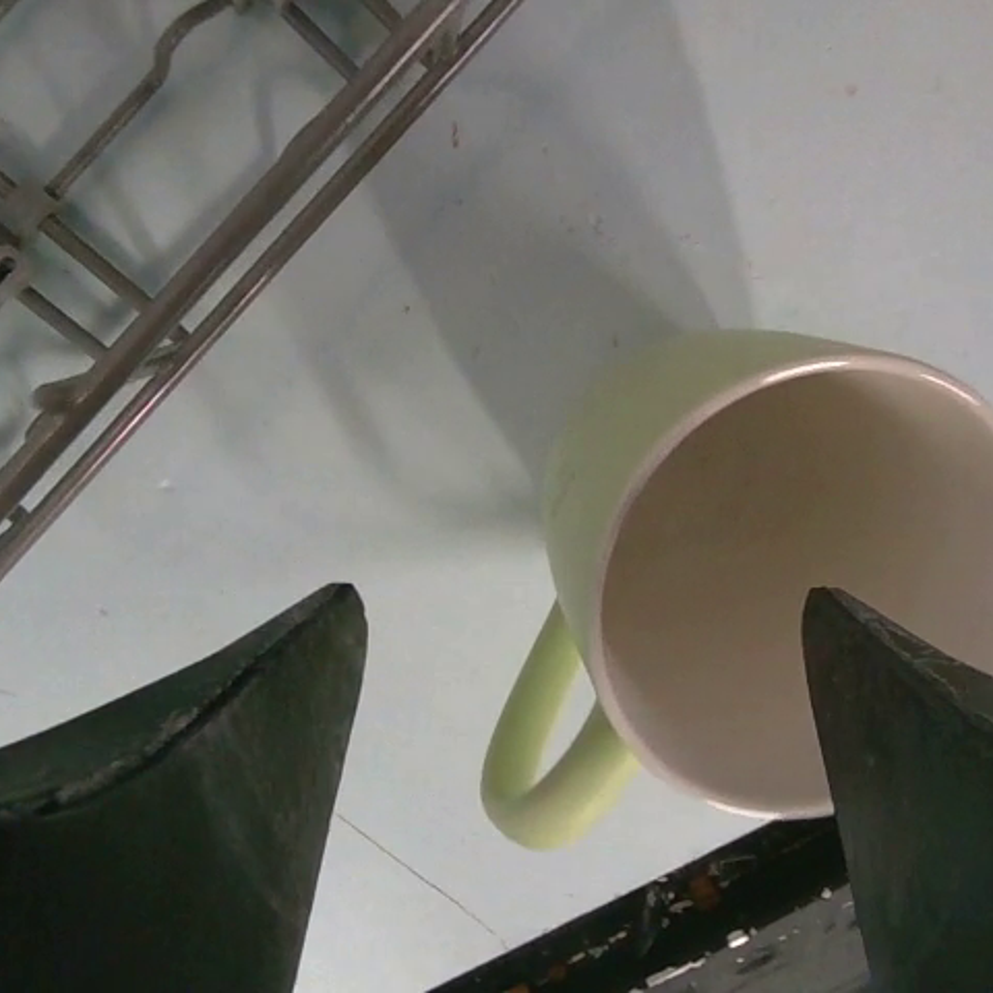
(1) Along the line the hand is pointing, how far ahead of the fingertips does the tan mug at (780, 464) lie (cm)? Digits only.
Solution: 6.5
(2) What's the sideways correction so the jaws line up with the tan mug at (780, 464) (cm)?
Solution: 5.0 to the right
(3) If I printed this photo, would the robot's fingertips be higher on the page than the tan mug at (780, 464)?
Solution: no
